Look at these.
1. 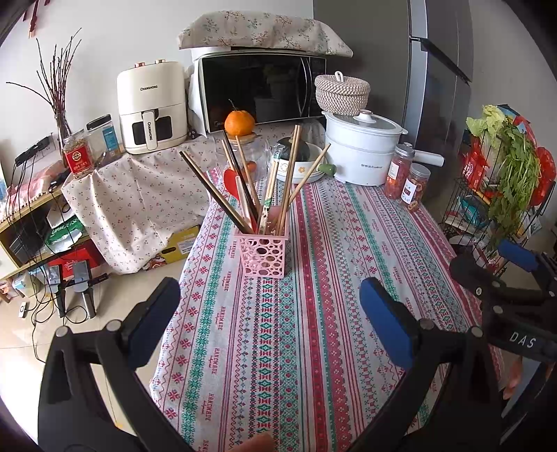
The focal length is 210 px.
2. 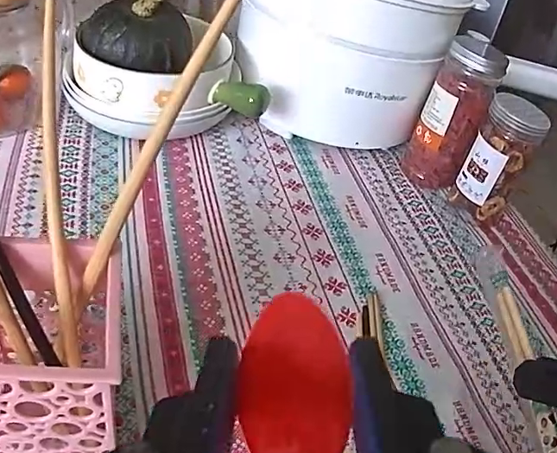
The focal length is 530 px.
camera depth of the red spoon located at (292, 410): 11.7 cm
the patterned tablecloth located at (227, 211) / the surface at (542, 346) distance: 27.6 cm
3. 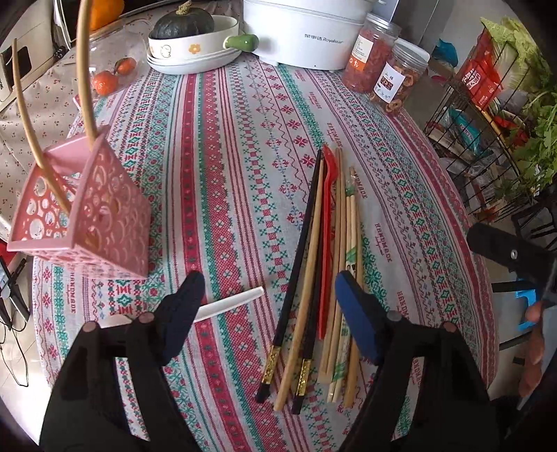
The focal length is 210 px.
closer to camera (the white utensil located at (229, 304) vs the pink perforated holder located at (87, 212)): the pink perforated holder
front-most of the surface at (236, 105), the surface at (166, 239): the surface at (166, 239)
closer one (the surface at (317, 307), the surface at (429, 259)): the surface at (317, 307)
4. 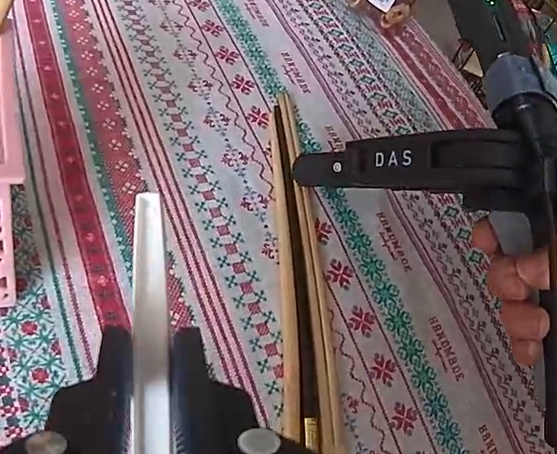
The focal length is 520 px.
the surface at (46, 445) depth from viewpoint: 7.3 cm
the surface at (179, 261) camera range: 24.9 cm
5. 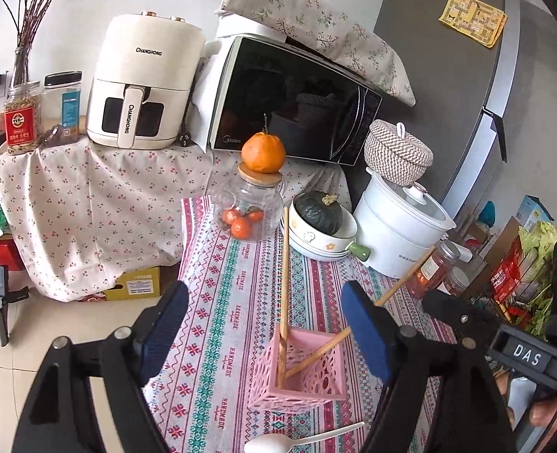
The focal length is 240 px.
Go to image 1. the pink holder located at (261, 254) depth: 31.9 cm
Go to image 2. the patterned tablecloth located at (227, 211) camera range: 41.9 cm
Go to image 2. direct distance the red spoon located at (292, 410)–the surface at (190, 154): 37.6 cm
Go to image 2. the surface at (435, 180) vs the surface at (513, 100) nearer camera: the surface at (513, 100)
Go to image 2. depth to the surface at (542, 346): 38.0 cm
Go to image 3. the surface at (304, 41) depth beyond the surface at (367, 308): 16.3 cm
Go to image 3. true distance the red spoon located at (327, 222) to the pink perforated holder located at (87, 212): 17.7 cm
